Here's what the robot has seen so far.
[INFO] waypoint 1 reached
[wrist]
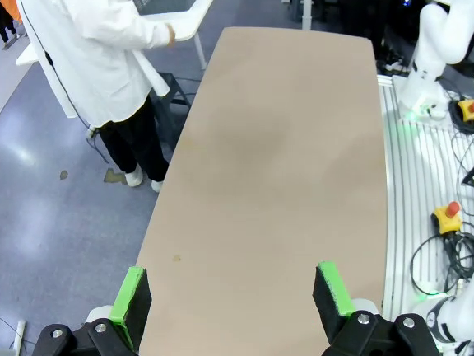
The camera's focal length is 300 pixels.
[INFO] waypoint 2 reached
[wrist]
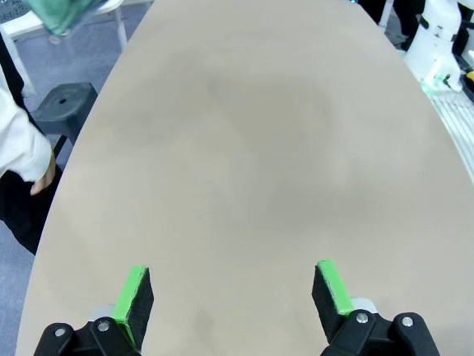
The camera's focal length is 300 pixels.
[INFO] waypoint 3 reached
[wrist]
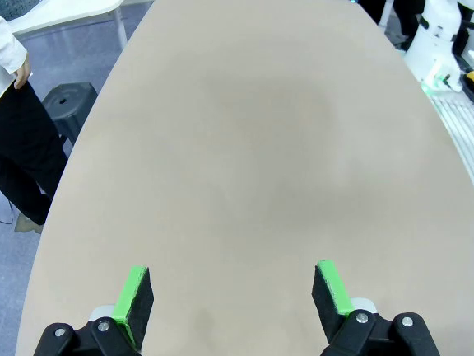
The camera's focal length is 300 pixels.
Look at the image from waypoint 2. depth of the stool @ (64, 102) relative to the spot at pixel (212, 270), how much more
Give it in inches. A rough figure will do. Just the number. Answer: 35
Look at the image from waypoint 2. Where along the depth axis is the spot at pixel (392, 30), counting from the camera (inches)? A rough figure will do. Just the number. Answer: 75
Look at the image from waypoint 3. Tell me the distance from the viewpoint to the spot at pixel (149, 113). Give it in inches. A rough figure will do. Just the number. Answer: 17
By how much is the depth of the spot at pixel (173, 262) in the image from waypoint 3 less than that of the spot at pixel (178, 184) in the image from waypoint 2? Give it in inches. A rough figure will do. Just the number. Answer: 2
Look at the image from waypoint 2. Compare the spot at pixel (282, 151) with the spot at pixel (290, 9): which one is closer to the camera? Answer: spot at pixel (282, 151)
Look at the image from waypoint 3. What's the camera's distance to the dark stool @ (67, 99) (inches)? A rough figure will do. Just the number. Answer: 46
